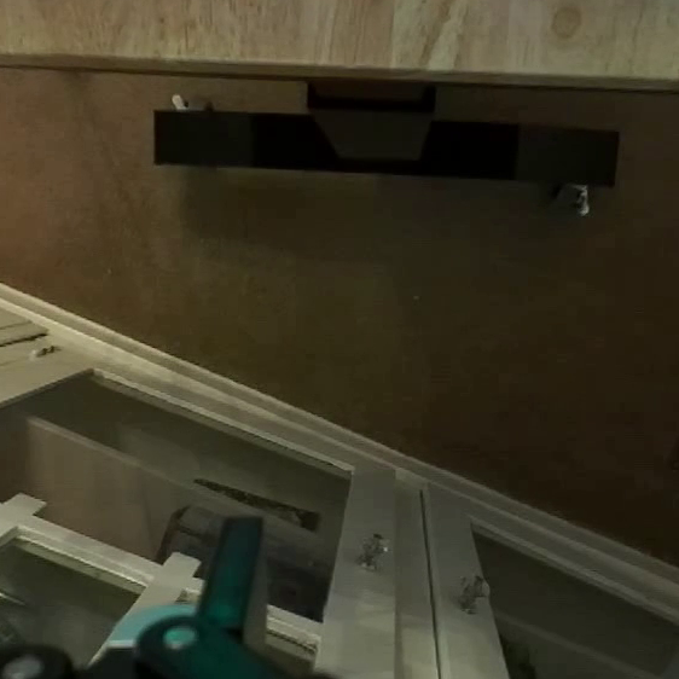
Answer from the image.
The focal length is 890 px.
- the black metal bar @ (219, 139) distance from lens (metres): 1.201
